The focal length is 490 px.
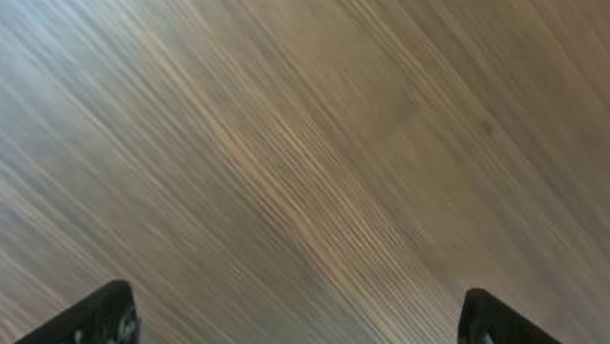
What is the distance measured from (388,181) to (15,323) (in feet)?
0.64

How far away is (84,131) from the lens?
0.22 metres

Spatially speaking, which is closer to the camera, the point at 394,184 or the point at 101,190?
the point at 101,190

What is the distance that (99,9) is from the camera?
21.9 cm

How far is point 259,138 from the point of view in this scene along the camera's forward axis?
0.25 m

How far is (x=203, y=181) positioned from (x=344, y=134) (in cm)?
7.8

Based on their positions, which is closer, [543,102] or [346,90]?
[346,90]

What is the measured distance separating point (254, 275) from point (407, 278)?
0.290ft

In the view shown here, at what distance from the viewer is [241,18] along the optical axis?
238mm

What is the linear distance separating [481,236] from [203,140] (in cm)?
17.2

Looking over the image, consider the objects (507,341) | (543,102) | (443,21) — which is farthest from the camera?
(543,102)

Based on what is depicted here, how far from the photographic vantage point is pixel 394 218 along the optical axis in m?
0.27

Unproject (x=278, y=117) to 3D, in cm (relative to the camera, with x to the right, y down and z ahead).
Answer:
(-1.4, -2.8, 24.9)

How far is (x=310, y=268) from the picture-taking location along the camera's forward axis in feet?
0.86

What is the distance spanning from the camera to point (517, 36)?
287mm

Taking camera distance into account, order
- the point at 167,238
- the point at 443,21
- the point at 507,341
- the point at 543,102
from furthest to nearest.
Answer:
the point at 543,102, the point at 443,21, the point at 167,238, the point at 507,341

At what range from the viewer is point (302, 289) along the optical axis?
0.26 meters

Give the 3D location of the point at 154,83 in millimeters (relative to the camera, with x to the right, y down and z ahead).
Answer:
(-72, -42, 229)

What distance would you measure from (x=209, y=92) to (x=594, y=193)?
25.2 cm

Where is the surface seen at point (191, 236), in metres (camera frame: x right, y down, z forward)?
(-0.056, 0.031, 0.242)

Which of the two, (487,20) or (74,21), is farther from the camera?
(487,20)

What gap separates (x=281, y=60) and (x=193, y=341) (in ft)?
0.48

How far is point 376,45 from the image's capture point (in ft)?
0.86
